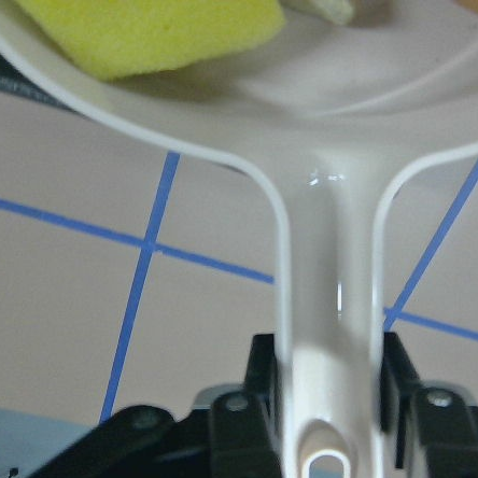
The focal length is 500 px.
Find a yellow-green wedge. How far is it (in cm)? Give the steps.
Position in the image: (153, 32)
Opposite edges: (52, 40), (269, 40)
Size in pixels = 269 − 52 = 217 px
True size ≈ 6.8 cm
Distance = focal length × true size ÷ size in pixels = 500 × 6.8 ÷ 217 = 15.7 cm
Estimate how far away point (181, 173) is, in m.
0.40
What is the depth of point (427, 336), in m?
0.49
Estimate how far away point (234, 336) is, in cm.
47.0
